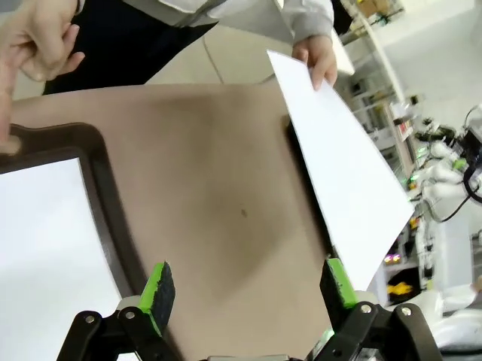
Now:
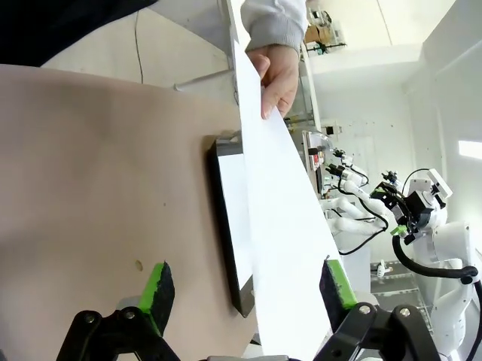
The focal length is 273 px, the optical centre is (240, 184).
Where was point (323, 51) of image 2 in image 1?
[386, 21]
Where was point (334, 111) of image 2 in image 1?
[414, 80]
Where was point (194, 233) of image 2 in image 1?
[286, 191]
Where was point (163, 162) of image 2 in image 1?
[251, 138]
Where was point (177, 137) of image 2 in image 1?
[259, 119]
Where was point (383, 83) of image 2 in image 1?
[451, 41]
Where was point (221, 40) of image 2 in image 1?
[285, 35]
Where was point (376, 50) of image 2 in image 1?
[433, 8]
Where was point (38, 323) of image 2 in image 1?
[169, 250]
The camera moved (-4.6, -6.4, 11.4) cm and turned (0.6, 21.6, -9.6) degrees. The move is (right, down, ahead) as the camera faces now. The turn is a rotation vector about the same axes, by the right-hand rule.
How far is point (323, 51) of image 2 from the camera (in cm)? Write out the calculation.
Same point in image 1: (386, 21)
Lens distortion: too large to triangulate
Depth ≈ 385.8 cm
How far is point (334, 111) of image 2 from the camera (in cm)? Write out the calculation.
Same point in image 1: (414, 80)
Lens distortion: too large to triangulate
Depth ≈ 446.2 cm
